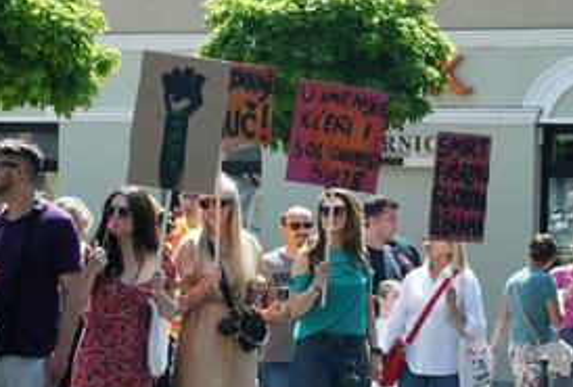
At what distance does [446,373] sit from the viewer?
42.5 feet

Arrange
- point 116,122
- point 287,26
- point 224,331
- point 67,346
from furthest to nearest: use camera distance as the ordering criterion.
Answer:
point 116,122
point 287,26
point 224,331
point 67,346

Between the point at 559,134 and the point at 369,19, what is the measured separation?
422cm

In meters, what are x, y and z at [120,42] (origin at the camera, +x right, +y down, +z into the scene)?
(-2.00, -1.81, 25.27)

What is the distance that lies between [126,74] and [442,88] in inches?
215

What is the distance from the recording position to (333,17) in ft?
66.3

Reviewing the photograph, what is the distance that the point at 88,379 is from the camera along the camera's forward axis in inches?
411

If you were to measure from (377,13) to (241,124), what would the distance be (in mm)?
6696

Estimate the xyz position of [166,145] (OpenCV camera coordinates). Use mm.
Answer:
(-669, -268, 11689)

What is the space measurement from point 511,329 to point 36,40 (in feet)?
21.3

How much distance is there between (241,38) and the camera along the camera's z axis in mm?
20607

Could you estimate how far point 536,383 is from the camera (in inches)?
573

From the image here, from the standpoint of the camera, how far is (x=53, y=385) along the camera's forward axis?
393 inches

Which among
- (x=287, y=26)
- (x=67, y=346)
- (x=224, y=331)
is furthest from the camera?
(x=287, y=26)

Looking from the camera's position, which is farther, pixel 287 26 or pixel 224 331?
pixel 287 26

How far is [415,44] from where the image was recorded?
2044 centimetres

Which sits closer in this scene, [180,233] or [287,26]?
[180,233]

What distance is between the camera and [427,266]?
1336cm

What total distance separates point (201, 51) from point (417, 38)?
222 cm

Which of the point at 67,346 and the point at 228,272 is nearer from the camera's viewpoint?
the point at 67,346

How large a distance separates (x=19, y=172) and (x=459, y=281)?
409 cm

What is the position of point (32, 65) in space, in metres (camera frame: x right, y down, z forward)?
(-2.37, -1.19, 19.59)

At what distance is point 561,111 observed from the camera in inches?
918
